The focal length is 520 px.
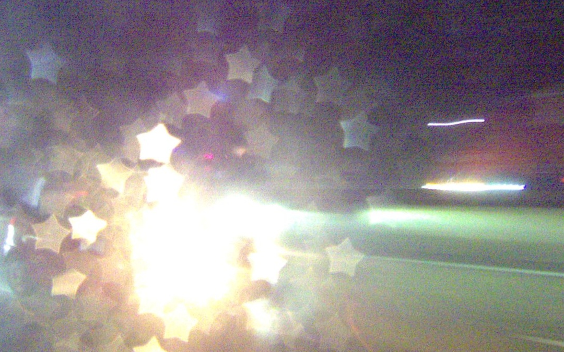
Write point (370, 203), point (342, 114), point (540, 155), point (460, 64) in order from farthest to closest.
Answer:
point (460, 64)
point (342, 114)
point (540, 155)
point (370, 203)

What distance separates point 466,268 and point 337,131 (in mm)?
35634

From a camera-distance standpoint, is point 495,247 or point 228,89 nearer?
point 495,247

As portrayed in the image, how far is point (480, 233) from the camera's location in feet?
34.6

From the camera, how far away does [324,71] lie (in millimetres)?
58878

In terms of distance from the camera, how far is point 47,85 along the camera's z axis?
7272 centimetres

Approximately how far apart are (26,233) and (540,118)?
19.8m

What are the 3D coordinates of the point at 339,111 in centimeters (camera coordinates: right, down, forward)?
(458, -513, 4389)

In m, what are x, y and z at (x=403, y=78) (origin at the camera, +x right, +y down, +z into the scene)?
(12.34, -9.88, 56.73)

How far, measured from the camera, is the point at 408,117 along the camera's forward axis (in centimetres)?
4921

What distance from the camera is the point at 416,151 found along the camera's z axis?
40787 millimetres

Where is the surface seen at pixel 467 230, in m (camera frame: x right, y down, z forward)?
(3.48, 1.02, 10.67)

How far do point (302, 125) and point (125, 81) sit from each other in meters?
26.5

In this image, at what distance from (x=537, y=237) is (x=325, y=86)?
52.6 metres

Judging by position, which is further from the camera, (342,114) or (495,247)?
(342,114)

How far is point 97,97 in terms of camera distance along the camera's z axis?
2989 inches

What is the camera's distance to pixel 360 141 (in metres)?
43.8

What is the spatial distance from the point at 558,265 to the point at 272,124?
38.8 m

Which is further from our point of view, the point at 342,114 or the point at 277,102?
the point at 277,102

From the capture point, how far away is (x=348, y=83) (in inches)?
2365

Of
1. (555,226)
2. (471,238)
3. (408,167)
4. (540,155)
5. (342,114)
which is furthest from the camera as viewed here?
(342,114)

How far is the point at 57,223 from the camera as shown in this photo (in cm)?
636

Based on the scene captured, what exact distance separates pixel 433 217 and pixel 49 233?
765 cm
